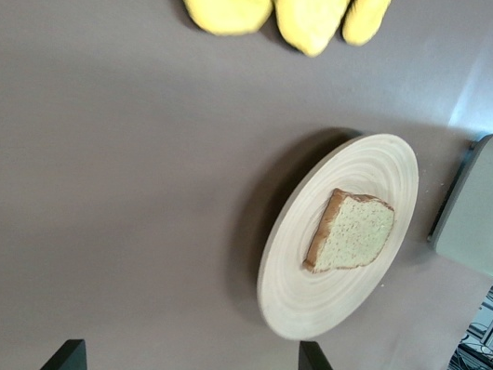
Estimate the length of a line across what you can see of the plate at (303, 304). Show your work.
Physical span ≈ 28.8 cm
Edge pixels: (278, 333), (396, 137)
Span in the image = √((396 − 278)² + (333 − 137)²) = 229 px
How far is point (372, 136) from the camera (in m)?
0.408
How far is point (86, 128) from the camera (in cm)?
26.9
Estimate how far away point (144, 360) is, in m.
0.402
